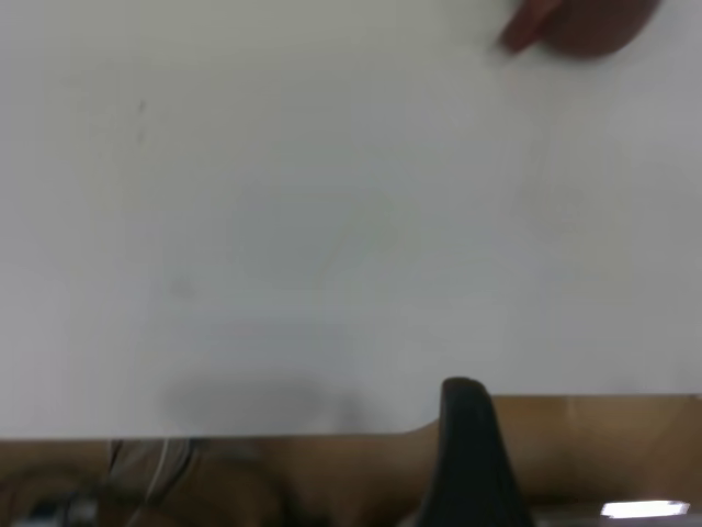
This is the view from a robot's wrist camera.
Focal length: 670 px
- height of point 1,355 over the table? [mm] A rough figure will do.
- Relative to the table, the height of point 1,355 is 0 mm.
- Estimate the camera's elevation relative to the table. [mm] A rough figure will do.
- The camera is 463 mm above the table.
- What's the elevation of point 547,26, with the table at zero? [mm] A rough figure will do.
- Relative to the table, the height of point 547,26 is 31 mm.
